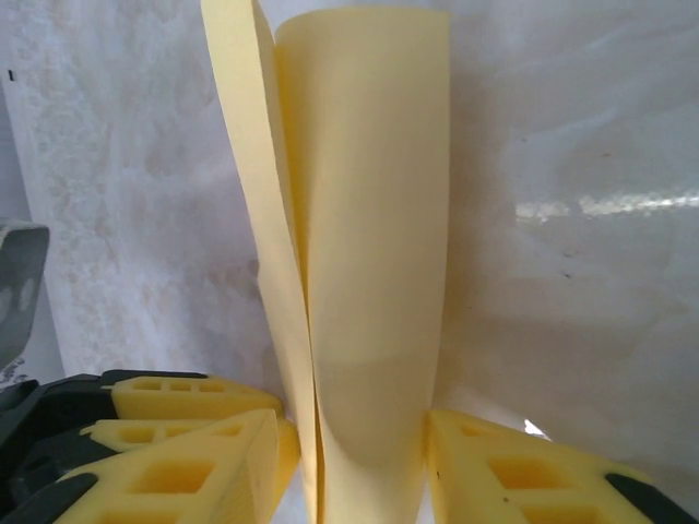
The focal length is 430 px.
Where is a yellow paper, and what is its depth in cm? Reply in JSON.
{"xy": [365, 71], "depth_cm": 8.0}
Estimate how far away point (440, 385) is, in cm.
11.0
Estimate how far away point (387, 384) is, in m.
0.095
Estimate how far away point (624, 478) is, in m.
0.062
